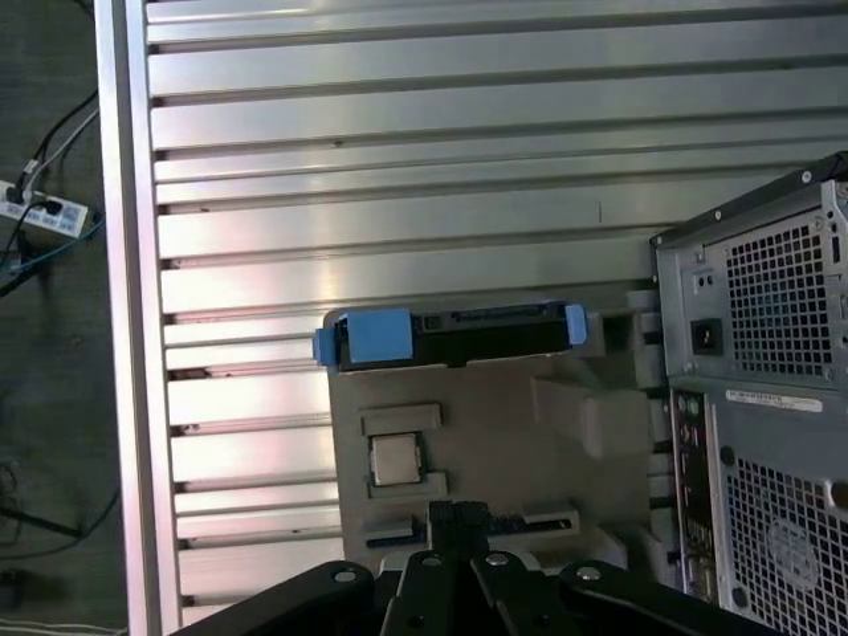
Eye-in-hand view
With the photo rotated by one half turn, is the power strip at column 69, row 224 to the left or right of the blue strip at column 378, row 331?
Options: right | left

right

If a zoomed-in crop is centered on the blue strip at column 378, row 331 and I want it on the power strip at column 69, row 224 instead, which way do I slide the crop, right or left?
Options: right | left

left

